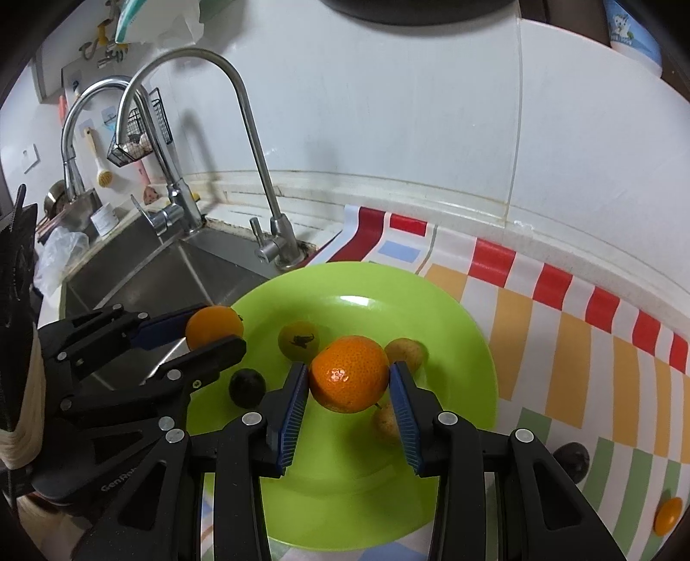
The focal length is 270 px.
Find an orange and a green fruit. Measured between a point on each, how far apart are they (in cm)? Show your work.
Orange: pixel (348, 374), depth ≈ 11.2 cm
Green fruit: pixel (298, 339), depth ≈ 17.8 cm
Offset in the image plane ≈ 3.5 cm
Depth offset = 17.8 - 11.2 = 6.6 cm
Distance = √(offset in the image plane² + depth offset²) = √(3.5² + 6.6²) = 7.5 cm
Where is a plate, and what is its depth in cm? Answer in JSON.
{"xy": [348, 491], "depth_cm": 12.1}
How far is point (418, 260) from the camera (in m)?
0.264
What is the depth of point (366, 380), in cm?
11.2
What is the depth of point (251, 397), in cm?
15.8
